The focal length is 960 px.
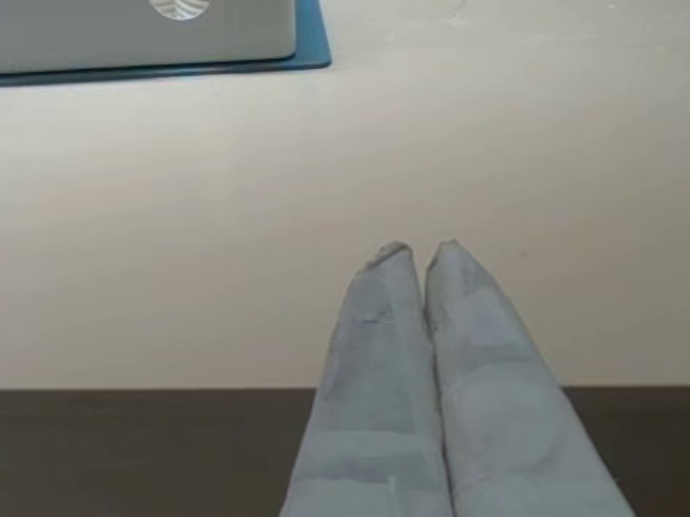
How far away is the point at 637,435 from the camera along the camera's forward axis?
1.293 feet

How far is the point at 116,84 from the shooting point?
23.87 inches

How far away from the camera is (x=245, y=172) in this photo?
1.690 feet

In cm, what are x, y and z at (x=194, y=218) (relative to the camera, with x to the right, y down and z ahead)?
(-7.6, -1.9, 48.0)

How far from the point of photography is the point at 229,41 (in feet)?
1.998

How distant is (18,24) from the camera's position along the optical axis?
1.930ft

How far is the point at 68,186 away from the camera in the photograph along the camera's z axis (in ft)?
1.657

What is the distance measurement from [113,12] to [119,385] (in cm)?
29.4

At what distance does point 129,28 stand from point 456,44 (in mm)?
213

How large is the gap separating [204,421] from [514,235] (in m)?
0.178

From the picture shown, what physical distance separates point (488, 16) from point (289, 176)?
0.257 metres

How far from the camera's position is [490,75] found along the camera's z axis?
612mm

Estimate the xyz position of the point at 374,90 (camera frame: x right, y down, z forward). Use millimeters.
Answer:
(17, -102, 597)

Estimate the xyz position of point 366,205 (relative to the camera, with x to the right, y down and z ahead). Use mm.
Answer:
(11, -26, 487)

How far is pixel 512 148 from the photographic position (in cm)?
53.4

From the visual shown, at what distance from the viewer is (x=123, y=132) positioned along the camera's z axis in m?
0.553

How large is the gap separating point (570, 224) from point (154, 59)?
0.951 ft

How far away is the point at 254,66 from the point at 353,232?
197 mm
